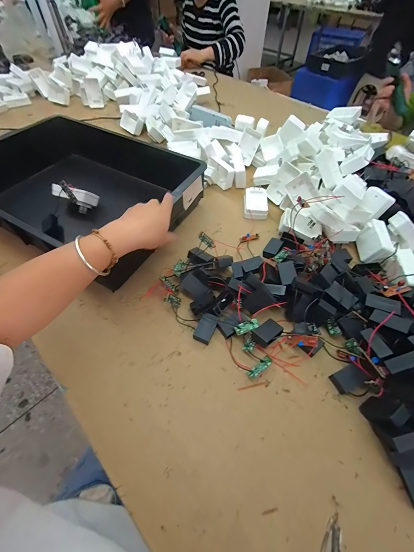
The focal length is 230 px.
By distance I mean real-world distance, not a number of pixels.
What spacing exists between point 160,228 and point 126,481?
1.089ft

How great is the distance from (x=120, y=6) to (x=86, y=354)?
222.4 centimetres

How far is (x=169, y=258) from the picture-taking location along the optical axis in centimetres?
48.8

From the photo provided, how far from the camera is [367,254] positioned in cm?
47.0

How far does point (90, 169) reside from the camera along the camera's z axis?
0.721 m

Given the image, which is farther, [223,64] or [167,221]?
[223,64]

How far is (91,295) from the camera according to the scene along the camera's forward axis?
1.421 feet

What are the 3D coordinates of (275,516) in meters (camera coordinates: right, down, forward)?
(0.081, 0.283, 0.274)

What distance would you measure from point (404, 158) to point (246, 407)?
0.794 meters

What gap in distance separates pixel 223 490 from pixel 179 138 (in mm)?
788

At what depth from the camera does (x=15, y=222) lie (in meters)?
0.411

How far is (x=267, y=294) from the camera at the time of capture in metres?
0.408

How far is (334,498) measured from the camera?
27.8 centimetres

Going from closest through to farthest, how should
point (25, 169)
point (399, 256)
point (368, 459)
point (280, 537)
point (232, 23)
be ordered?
point (280, 537) < point (368, 459) < point (399, 256) < point (25, 169) < point (232, 23)

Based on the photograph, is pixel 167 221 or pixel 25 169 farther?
pixel 25 169

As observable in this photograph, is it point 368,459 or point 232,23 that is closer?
point 368,459

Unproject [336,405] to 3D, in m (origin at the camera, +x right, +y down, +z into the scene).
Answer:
(0.188, 0.188, 0.338)

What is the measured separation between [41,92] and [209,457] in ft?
4.650

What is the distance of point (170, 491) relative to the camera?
0.283 metres

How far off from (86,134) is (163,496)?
832mm

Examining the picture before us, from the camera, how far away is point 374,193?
0.498m

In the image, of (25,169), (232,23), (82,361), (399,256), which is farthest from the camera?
(232,23)

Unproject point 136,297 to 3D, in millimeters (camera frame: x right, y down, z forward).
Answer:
(-132, 40, 437)
